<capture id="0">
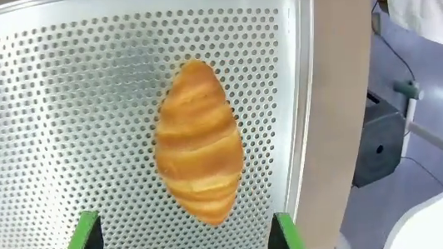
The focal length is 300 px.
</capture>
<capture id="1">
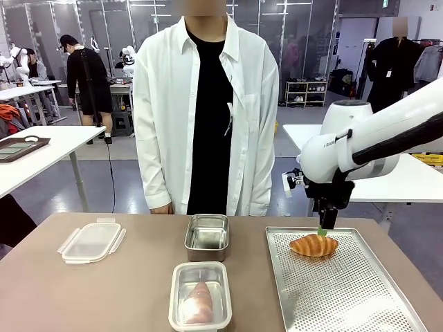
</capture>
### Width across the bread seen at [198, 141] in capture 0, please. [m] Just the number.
0.067

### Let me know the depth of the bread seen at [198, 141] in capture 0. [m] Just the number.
0.216

